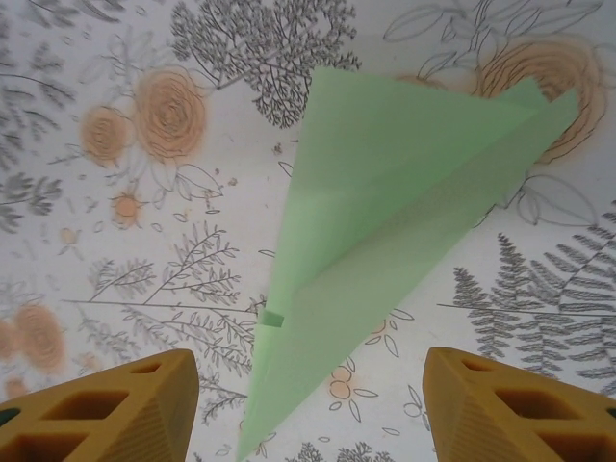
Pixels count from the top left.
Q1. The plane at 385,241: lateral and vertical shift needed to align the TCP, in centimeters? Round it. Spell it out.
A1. three centimetres to the right; zero centimetres up

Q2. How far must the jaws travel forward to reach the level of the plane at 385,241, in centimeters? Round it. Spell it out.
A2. six centimetres

